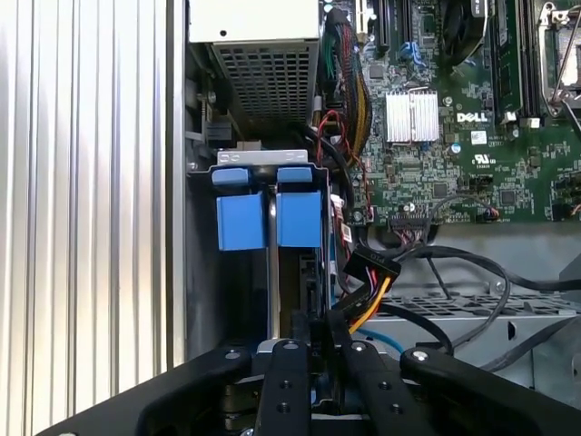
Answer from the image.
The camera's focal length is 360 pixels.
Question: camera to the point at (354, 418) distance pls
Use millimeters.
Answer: 84

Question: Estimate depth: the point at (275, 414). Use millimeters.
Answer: 79

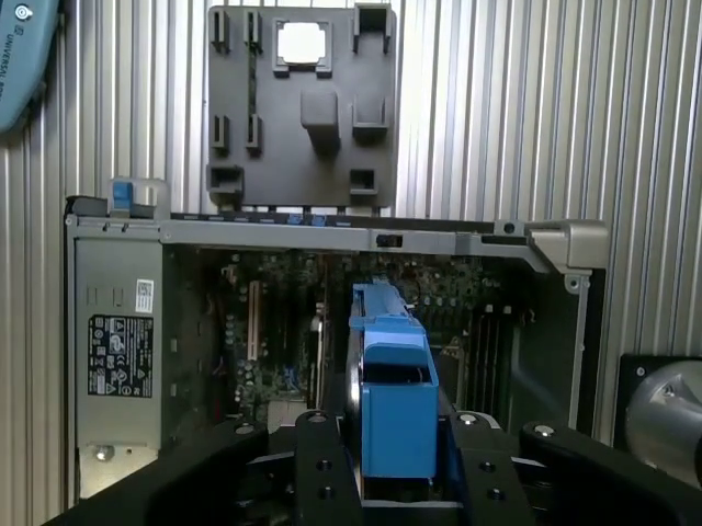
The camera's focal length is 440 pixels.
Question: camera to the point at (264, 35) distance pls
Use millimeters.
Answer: 468

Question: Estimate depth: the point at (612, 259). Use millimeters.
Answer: 503

